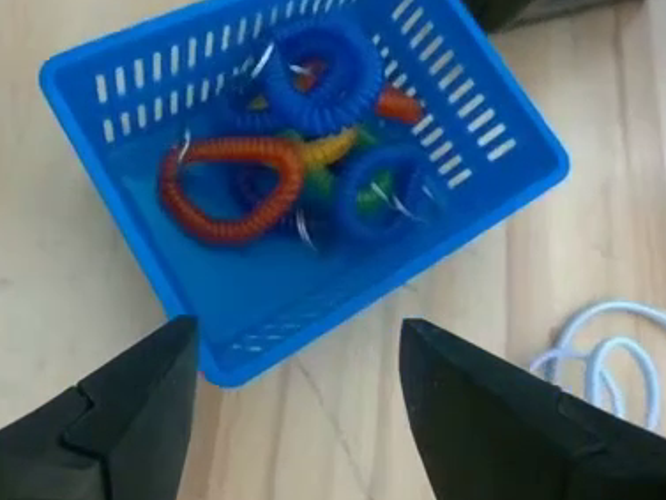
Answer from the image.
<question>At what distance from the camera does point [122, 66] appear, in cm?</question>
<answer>Looks like 18.0 cm.</answer>
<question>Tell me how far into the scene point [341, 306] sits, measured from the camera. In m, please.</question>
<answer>That's 0.174 m.</answer>
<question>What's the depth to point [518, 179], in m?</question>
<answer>Roughly 0.229 m.</answer>
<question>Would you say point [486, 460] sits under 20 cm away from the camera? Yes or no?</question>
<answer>Yes.</answer>
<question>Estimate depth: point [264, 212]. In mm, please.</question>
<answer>Roughly 211 mm.</answer>
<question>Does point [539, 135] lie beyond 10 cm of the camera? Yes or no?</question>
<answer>Yes.</answer>
